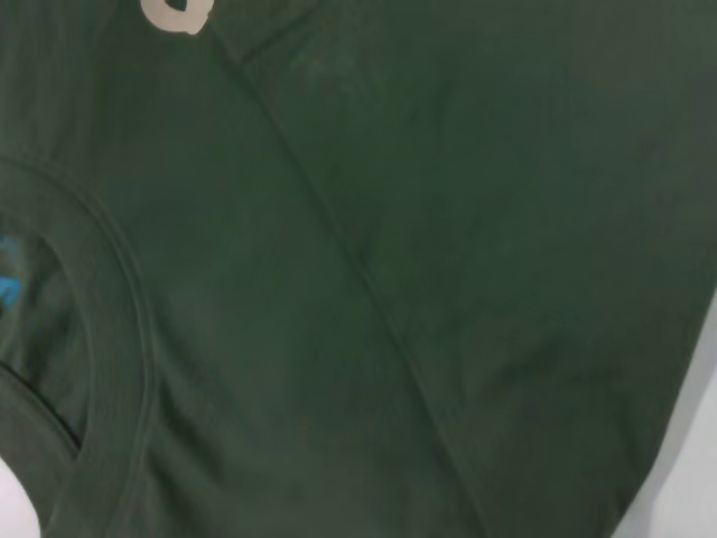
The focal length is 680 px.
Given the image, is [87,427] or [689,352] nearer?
[689,352]

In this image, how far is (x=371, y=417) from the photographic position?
226mm

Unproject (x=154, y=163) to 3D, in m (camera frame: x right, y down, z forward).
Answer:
(-0.079, -0.040, 0.255)

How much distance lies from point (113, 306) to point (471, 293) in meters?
0.133

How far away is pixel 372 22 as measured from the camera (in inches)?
9.29

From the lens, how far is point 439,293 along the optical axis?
223 millimetres

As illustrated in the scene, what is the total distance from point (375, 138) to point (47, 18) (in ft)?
0.483

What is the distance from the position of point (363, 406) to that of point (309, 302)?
0.131ft

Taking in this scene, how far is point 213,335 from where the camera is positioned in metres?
0.244

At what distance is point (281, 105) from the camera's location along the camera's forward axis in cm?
24.3

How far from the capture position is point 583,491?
0.205 meters

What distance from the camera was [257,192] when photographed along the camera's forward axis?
0.799 feet

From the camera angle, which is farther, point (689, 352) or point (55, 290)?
point (55, 290)

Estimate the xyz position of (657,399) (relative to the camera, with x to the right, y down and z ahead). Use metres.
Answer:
(0.087, 0.038, 0.204)

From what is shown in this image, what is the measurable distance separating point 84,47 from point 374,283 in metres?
0.150

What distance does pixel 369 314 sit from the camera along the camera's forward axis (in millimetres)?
229

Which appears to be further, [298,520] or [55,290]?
[55,290]

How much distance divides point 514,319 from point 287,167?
0.312 ft

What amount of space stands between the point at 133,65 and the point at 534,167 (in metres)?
0.155

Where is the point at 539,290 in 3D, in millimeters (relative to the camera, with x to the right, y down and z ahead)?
(55, 6, 214)

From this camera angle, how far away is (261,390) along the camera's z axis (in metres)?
0.237
